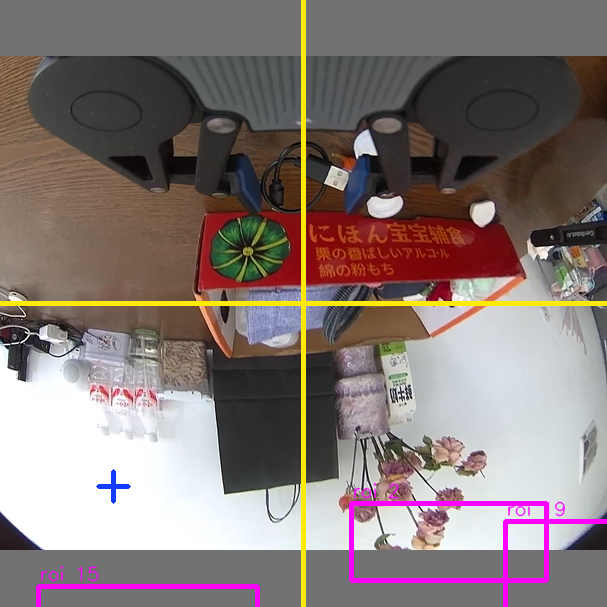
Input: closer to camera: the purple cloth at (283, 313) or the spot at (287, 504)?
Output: The purple cloth at (283, 313).
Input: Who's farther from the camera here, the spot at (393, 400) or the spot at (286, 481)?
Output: The spot at (393, 400).
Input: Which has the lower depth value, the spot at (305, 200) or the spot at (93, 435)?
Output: The spot at (305, 200).
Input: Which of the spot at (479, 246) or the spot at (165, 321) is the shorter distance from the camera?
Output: The spot at (479, 246).
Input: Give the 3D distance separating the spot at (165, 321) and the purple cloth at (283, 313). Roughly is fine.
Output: 28 centimeters.
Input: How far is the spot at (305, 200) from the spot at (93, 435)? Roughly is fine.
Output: 71 centimeters.
